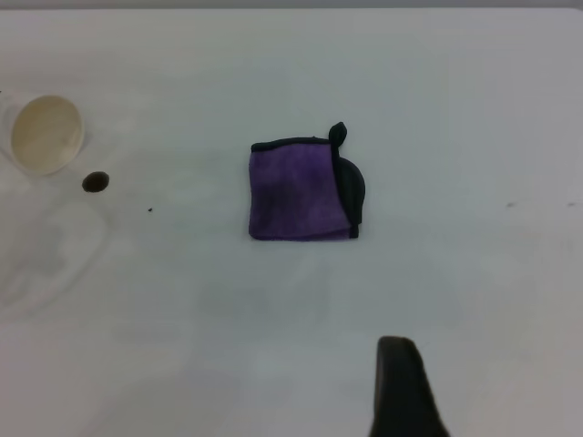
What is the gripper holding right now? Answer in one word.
Nothing
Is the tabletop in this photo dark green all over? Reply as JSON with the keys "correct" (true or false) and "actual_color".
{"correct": false, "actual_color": "white"}
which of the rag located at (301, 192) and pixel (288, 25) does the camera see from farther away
pixel (288, 25)
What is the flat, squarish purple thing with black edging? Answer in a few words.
A piece of cloth
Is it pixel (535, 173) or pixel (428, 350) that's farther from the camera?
pixel (535, 173)
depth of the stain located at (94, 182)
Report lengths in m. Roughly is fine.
0.61 m
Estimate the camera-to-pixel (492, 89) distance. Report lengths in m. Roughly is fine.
0.66 m
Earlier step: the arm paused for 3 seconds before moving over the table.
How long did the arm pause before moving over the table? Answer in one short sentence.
The arm paused for 3 seconds.
